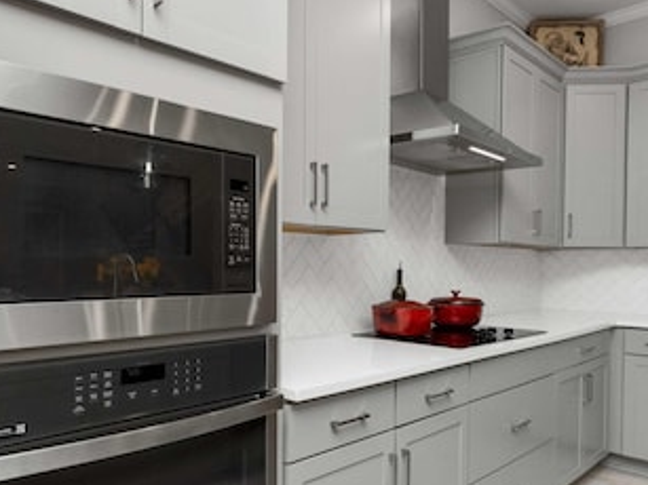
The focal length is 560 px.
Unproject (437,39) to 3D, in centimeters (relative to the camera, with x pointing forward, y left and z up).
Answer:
(294, -53, 100)

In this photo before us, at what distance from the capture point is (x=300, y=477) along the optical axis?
1.47 meters

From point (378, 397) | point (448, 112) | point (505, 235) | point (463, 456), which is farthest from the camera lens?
point (505, 235)

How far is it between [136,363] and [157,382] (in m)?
0.07

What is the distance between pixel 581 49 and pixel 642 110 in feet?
2.07

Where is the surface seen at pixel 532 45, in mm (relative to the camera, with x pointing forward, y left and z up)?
(3560, -1178, 1137)

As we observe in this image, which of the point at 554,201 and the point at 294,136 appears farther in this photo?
the point at 554,201

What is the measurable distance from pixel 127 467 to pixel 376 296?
192cm

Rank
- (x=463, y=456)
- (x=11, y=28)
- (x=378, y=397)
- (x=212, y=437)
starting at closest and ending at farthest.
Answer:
1. (x=11, y=28)
2. (x=212, y=437)
3. (x=378, y=397)
4. (x=463, y=456)

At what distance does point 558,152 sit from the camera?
393cm

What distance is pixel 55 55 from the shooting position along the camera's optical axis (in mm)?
1016

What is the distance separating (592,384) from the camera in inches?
134

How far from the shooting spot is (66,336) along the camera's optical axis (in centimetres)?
96

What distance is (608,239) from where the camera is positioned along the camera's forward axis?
4.00 m

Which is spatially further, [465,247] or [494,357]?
[465,247]

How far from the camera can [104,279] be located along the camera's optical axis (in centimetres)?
104

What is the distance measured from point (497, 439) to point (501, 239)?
51.0 inches

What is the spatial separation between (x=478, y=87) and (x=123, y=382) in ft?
9.49

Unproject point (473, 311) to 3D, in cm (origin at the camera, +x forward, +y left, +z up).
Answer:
(265, -65, -32)

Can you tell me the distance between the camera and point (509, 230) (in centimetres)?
338

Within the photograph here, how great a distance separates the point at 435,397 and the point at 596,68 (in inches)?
116

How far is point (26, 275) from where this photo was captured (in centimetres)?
92

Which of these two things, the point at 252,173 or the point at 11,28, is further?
the point at 252,173
